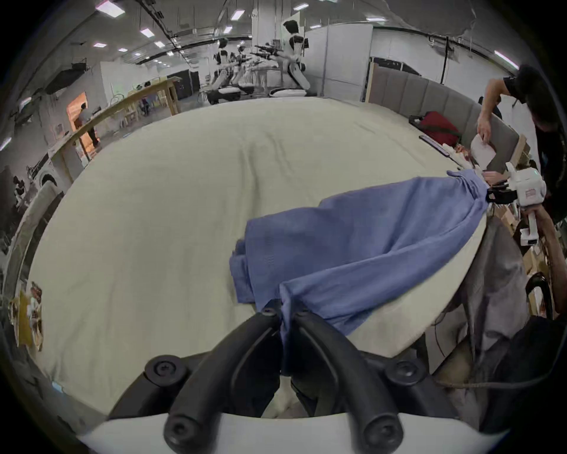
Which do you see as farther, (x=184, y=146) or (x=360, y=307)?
(x=184, y=146)

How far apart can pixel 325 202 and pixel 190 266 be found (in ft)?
0.555

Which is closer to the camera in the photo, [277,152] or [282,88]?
[277,152]

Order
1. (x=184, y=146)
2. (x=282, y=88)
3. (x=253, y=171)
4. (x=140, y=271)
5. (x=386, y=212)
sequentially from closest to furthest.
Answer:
1. (x=140, y=271)
2. (x=386, y=212)
3. (x=253, y=171)
4. (x=184, y=146)
5. (x=282, y=88)

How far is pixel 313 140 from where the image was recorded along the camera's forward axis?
0.337 meters

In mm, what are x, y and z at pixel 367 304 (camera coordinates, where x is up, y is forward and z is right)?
(-74, 137, 80)

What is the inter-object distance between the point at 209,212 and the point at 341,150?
0.913 feet

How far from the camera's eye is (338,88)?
225.6 cm

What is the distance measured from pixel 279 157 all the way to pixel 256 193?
0.352 ft

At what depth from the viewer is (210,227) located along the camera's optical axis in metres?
0.176

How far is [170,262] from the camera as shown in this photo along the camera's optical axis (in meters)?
0.146

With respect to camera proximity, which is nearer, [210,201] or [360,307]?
[360,307]

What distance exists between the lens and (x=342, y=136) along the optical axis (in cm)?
37.4

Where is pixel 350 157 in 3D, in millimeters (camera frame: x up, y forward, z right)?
(138, 295, 131)

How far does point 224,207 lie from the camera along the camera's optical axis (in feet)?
0.644

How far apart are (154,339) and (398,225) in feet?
0.965

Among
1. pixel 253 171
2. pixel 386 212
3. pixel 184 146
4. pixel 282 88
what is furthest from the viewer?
pixel 282 88

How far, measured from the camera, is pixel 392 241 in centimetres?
17.7

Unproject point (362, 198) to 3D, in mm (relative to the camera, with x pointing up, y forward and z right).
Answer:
(40, 212, 108)

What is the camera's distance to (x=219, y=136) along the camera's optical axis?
359 millimetres

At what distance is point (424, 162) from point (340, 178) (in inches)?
13.43

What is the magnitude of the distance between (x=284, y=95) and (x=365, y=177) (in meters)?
2.455

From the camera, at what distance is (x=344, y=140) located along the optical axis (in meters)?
0.351
